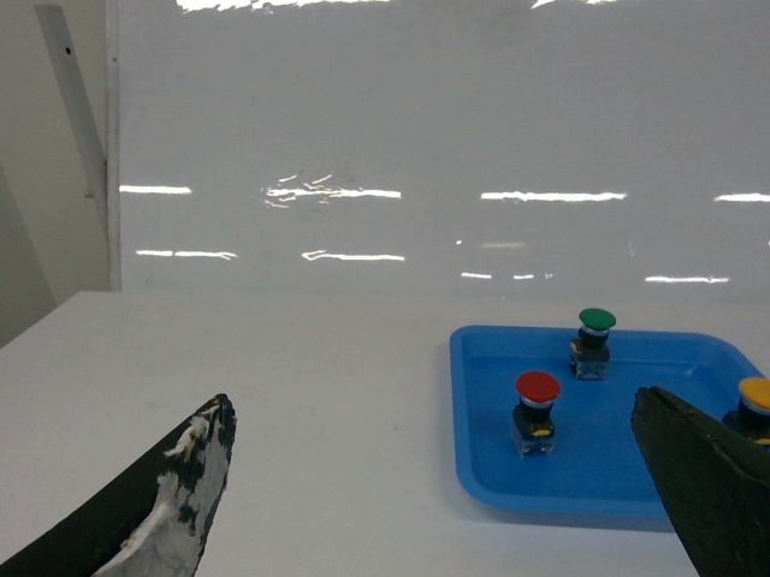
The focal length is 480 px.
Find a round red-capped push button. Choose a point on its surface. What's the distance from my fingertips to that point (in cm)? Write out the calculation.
Where the fingertips would meet: pixel (436, 410), depth ≈ 10.0 cm
Round red-capped push button: pixel (538, 387), depth ≈ 42.5 cm
Ahead = object depth − fingertip depth = 42.5 − 10.0 = 32.5 cm
Right of the fingertips ≈ 11.9 cm
Down from the fingertips ≈ 5.4 cm
Straight-line distance = √(ahead² + right² + down²) = √(32.5² + 11.9² + 5.4²) = 35.0 cm
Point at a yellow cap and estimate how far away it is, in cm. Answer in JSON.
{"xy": [752, 387], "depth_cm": 42.2}
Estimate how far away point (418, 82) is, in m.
0.697
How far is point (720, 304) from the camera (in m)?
0.706
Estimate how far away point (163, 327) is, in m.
0.668
